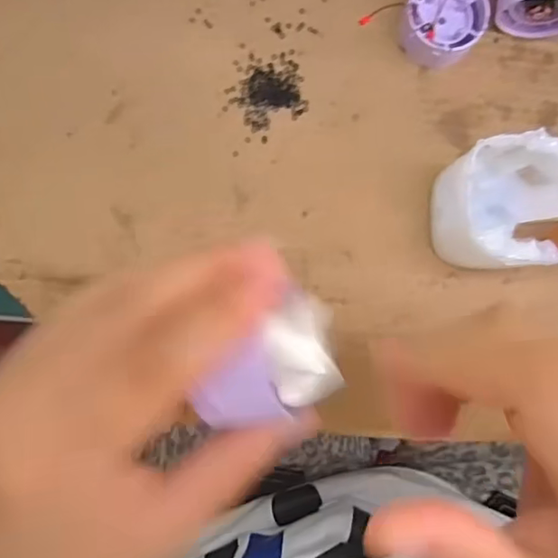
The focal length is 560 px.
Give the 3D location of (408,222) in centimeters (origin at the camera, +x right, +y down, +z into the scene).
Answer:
(7.6, -3.4, 32.4)

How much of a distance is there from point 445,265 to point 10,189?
9.97 inches

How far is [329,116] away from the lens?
327mm

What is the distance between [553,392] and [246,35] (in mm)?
277

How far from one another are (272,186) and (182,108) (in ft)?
0.227

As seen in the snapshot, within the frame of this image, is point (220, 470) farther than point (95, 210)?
No

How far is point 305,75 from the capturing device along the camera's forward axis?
32.7cm

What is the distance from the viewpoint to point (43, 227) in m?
0.321

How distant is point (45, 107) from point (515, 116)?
27.7 cm

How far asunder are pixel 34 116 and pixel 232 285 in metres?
0.228

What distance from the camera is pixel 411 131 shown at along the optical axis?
322 millimetres

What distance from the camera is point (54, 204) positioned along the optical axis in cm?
32.1

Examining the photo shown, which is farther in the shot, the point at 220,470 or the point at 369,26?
the point at 369,26

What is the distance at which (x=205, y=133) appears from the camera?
0.324m

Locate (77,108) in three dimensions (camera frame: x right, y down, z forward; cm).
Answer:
(-11.6, -9.9, 32.2)

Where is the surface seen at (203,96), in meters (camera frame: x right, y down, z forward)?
(-0.044, -0.108, 0.325)

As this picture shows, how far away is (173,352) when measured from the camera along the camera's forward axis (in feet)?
0.509

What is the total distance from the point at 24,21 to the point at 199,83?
0.105m

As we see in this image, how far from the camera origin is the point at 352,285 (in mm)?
326

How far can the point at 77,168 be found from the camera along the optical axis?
32.1cm
